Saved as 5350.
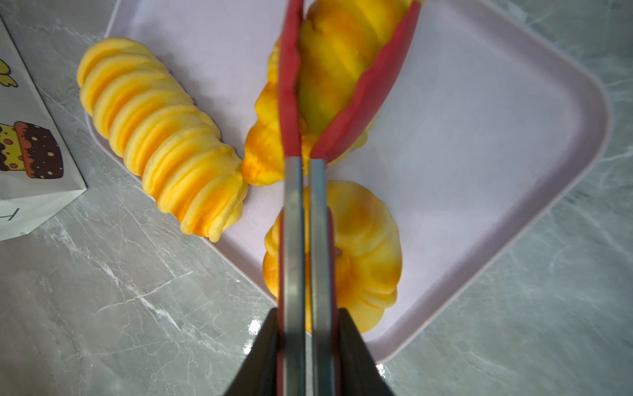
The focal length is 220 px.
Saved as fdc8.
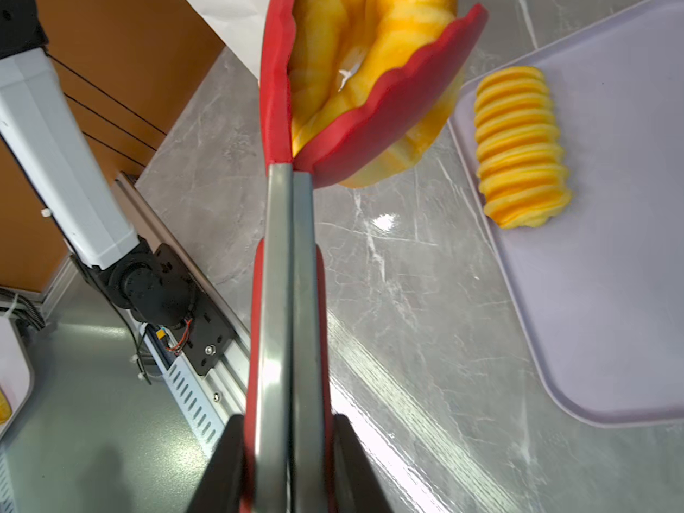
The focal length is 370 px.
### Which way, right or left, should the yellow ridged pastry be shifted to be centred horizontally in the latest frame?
left

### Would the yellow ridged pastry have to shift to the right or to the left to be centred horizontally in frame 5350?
right

